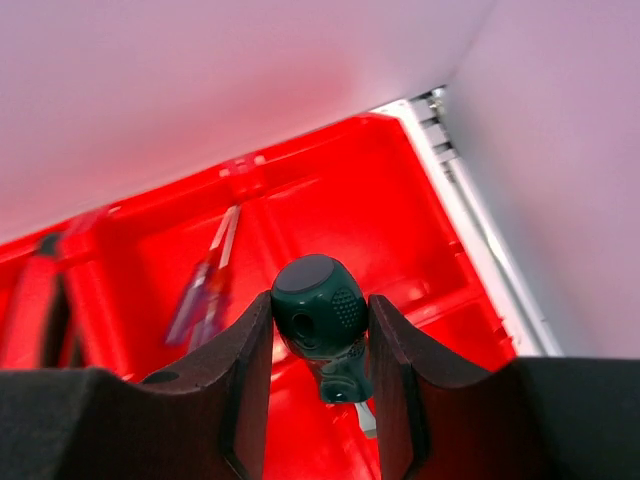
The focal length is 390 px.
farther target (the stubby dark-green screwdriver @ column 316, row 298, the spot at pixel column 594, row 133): the spot at pixel column 594, row 133
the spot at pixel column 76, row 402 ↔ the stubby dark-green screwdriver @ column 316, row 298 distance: 99 mm
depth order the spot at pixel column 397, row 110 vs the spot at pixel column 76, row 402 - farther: the spot at pixel column 397, row 110
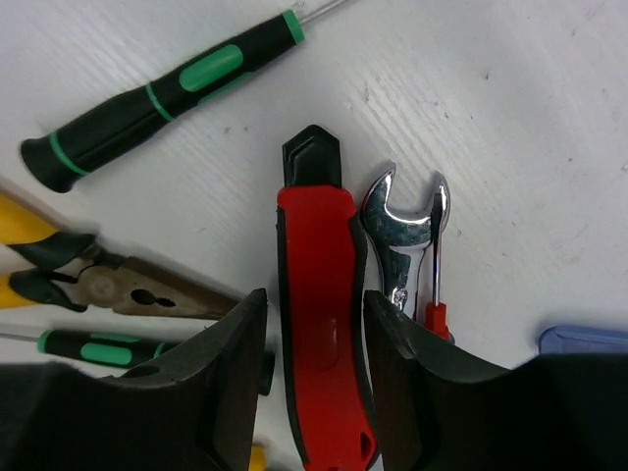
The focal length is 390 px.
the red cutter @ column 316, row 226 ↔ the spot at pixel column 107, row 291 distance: 85 mm
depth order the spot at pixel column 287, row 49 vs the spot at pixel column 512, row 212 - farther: the spot at pixel column 512, row 212
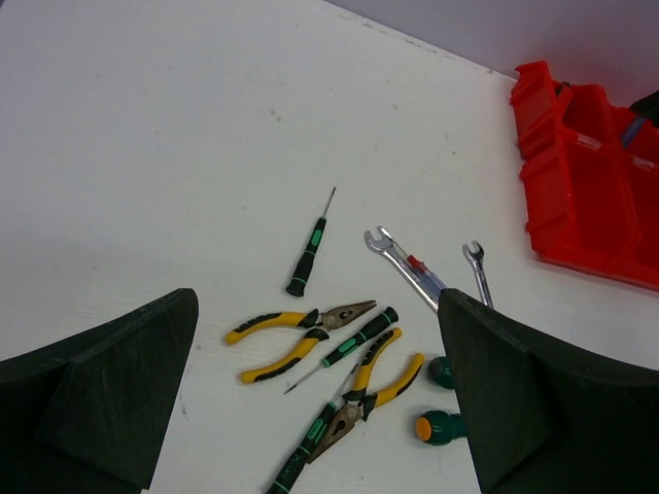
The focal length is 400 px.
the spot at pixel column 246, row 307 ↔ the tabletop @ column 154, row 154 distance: 187 mm
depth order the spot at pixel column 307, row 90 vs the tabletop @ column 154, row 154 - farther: the spot at pixel column 307, row 90
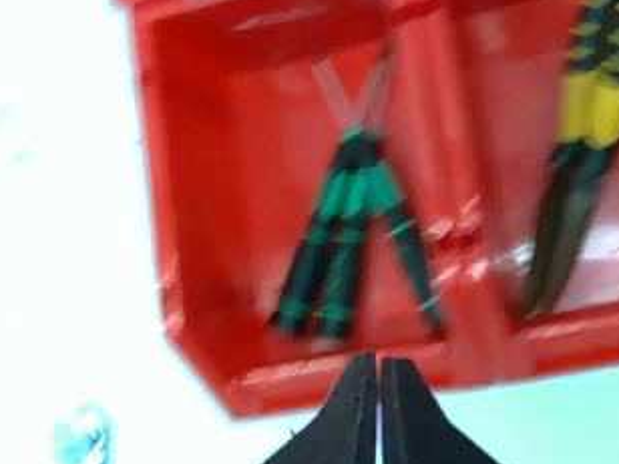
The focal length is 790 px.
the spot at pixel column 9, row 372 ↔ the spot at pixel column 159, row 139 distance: 181 mm
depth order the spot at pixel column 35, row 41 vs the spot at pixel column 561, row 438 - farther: the spot at pixel column 35, row 41
